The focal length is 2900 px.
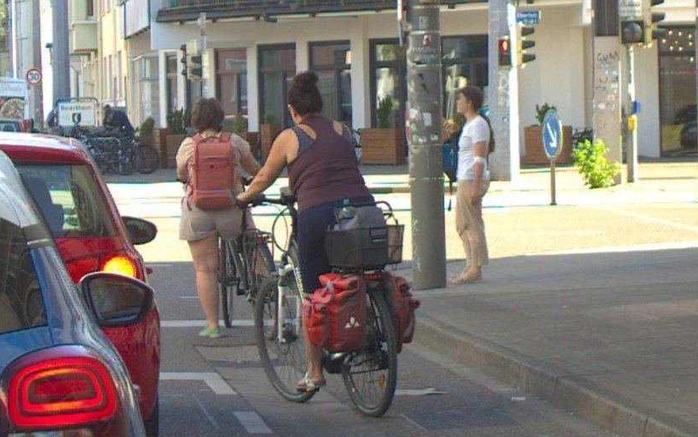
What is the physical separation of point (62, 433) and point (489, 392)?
10.4 m

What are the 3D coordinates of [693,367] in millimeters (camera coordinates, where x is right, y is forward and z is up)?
(1840, 15711, -787)

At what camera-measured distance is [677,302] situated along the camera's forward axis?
1997cm

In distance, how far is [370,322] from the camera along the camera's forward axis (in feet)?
47.8

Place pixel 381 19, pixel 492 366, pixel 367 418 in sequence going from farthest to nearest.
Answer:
pixel 381 19
pixel 492 366
pixel 367 418

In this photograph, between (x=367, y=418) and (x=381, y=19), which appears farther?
(x=381, y=19)

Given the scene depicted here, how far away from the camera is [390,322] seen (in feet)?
47.2

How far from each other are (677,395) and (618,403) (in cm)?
29

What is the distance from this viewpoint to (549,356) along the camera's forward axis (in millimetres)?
16666

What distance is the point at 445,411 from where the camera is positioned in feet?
49.9

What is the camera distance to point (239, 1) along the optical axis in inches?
2901

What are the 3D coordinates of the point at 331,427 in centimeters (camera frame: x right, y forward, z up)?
(-9, 1485, -106)

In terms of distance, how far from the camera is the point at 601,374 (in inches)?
609

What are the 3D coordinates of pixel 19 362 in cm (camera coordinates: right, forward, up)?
(-65, 572, -28)

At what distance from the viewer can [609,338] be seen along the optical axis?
17609 millimetres

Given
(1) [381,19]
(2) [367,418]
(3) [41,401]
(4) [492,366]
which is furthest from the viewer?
(1) [381,19]

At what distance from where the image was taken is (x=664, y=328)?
17968 millimetres

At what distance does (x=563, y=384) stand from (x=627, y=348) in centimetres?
153

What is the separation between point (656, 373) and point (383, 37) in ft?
182

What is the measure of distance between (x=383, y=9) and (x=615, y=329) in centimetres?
4920

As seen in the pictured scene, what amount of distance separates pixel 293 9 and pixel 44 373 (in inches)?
2485

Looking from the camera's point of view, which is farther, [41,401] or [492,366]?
[492,366]
